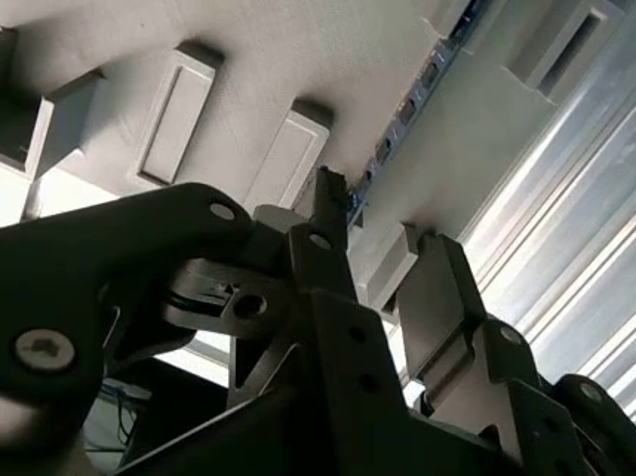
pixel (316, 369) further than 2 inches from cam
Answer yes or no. Yes.
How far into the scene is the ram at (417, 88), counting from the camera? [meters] 0.225 meters or so.
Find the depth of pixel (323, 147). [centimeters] Pixel (323, 147) sits about 24.2 centimeters away.
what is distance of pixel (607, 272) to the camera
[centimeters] That's 26.6 centimeters.
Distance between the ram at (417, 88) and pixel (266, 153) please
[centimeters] The distance is about 6.5 centimeters.
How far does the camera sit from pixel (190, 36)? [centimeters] Roughly 22.5 centimeters.
